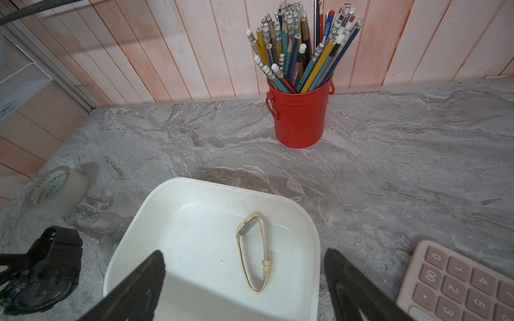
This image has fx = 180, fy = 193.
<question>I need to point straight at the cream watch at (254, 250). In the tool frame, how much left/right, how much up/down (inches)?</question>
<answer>right: 0.4 in, then down: 5.4 in</answer>
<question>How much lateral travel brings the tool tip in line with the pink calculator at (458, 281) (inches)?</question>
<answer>right: 8.6 in</answer>
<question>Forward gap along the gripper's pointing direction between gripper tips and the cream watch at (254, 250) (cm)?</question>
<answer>~11.3 cm</answer>
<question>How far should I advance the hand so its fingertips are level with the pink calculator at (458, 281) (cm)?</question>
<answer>~5.2 cm</answer>
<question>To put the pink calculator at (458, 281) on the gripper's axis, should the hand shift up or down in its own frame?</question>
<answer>down</answer>
